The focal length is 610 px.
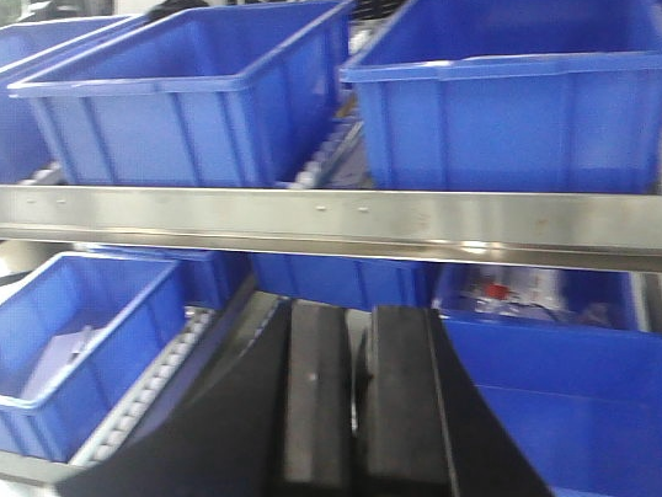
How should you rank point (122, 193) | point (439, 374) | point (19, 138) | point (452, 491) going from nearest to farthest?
point (452, 491)
point (439, 374)
point (122, 193)
point (19, 138)

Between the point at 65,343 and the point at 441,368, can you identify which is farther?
the point at 65,343

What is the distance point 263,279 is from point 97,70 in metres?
0.662

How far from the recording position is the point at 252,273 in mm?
1527

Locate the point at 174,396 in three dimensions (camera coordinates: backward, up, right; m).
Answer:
(-1.260, -0.298, -0.316)

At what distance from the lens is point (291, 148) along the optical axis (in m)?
0.903

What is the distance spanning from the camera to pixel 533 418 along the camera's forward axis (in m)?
1.090

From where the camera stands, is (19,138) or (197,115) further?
(19,138)

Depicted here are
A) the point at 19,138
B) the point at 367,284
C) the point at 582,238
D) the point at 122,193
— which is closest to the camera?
the point at 582,238

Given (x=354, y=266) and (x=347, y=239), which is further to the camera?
(x=354, y=266)

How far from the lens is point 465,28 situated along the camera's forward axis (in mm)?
1083

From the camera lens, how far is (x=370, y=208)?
2.494ft

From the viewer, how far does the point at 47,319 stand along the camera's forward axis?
147.8cm

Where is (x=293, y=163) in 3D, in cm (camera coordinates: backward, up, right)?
(-91.6, 12.9, -5.6)

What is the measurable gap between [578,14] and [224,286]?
3.050 feet

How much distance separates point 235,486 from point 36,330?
5.103ft

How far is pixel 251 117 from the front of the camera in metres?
0.791

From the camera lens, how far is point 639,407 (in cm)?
105.3

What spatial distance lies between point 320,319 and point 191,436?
0.133ft

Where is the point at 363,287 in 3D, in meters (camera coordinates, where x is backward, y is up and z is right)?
(-1.357, -0.086, 0.073)

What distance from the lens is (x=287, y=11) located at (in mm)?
1031

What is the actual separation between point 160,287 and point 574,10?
0.979 meters

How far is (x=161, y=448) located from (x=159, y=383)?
1.287 meters
